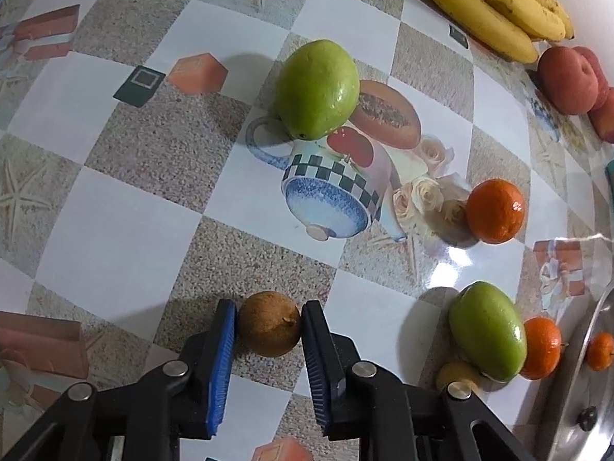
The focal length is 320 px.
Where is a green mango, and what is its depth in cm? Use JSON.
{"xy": [488, 337], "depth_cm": 11.6}
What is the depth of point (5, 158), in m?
0.13
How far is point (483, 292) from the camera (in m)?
0.13
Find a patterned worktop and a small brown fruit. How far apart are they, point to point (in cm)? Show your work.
Patterned worktop: pixel (136, 223), depth: about 13.6 cm
Small brown fruit: pixel (269, 322), depth: about 11.4 cm
Difference in the image plane: about 7.0 cm
Depth difference = 13.6 - 11.4 = 2.2 cm
Total distance = sqrt(difference in the image plane^2 + depth difference^2) = sqrt(7.0^2 + 2.2^2) = 7.3 cm
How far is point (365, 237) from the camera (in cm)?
15.0
